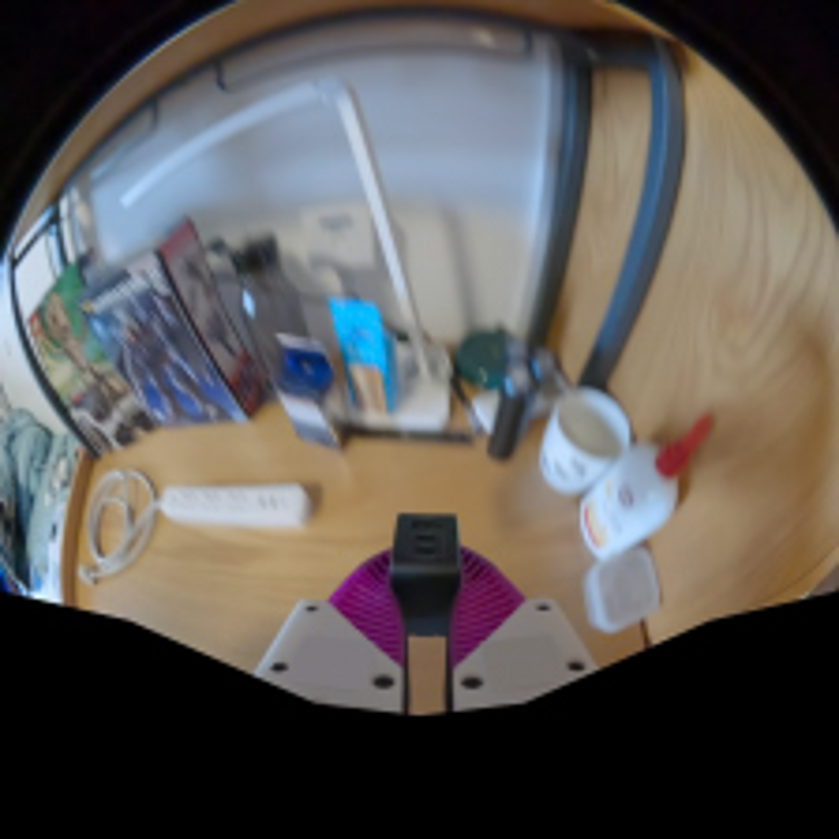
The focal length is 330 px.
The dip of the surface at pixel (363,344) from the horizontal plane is 88°.
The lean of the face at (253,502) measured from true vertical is 90°.
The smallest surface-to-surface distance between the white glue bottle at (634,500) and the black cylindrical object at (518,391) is 9.7 centimetres.
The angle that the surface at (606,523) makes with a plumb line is 0°.
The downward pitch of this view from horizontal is 53°.
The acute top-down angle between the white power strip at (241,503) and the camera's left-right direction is 5°.
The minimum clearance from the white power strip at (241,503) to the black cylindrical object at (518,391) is 21.4 centimetres.
